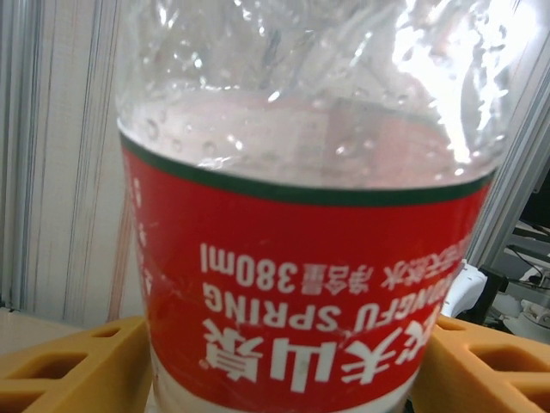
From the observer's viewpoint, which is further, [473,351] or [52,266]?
[52,266]

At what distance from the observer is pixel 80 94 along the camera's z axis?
26.36 inches

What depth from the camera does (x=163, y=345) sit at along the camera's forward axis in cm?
6.5

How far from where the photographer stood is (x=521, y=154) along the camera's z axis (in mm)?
665

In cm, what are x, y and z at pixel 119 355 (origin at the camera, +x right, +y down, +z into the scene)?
(-3.4, 3.4, 7.4)

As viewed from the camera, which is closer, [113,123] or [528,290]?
[113,123]

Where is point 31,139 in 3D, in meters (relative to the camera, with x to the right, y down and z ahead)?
(-0.503, -0.135, 0.694)

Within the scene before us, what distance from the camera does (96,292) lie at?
0.784 metres

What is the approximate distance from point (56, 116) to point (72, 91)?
2.52 inches

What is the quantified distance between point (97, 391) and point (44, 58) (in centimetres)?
78.7

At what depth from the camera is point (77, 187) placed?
2.362 feet

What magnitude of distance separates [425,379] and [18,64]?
2.726 feet

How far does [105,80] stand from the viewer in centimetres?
66.2

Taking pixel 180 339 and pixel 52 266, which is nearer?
pixel 180 339

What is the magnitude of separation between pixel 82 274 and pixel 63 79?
0.426 meters

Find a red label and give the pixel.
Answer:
(291, 284)

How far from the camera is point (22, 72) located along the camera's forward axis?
25.53 inches

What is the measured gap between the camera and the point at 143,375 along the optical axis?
8.5cm
